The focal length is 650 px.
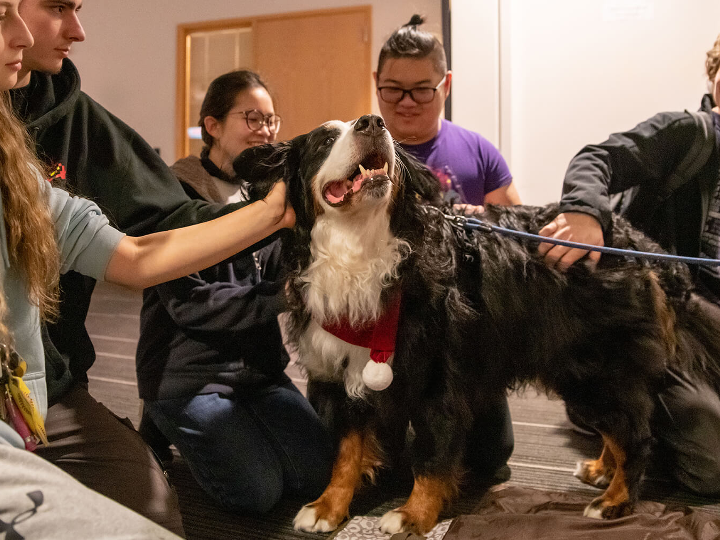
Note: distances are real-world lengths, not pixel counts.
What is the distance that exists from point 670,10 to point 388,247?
3.10 m

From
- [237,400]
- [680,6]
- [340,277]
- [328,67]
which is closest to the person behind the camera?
[340,277]

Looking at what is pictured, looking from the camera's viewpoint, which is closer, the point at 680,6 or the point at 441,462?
the point at 441,462

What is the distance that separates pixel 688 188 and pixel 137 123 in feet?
14.7

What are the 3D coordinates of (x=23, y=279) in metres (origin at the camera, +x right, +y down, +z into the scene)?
(-0.59, 0.02, 1.11)

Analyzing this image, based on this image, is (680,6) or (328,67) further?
(328,67)

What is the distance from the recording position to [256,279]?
1.98 meters

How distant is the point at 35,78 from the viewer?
1.48m

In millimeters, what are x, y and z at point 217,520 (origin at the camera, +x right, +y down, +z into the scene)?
(-383, 670, 1733)

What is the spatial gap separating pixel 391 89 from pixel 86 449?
1415mm

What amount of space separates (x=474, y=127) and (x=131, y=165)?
109 inches

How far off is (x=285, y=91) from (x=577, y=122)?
232 cm

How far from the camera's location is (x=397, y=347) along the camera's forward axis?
1596mm

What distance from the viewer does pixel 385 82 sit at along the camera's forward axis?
215cm

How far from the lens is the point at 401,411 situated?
1.66 meters

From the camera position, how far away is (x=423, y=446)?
163cm

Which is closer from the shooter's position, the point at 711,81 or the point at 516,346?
the point at 516,346

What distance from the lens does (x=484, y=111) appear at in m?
3.97

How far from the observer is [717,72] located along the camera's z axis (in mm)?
2203

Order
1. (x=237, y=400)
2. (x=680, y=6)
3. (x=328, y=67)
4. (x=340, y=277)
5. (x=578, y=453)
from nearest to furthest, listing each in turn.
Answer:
(x=340, y=277) < (x=237, y=400) < (x=578, y=453) < (x=680, y=6) < (x=328, y=67)

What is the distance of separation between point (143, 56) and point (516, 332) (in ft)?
14.8

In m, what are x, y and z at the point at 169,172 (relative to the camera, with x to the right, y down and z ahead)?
(-0.50, -0.25, 1.69)

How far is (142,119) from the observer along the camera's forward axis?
5391mm
